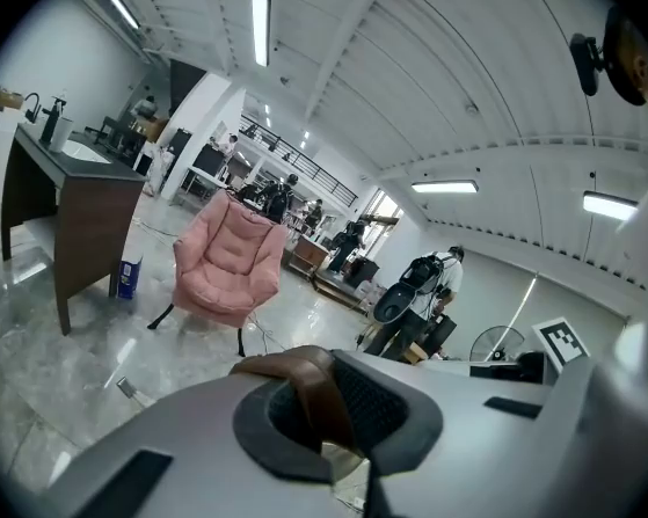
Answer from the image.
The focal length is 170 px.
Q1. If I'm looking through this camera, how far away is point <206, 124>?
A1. 2.45 metres.

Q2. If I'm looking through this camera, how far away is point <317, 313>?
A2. 2.42 metres.

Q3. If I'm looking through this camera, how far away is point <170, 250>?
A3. 1.49 metres.

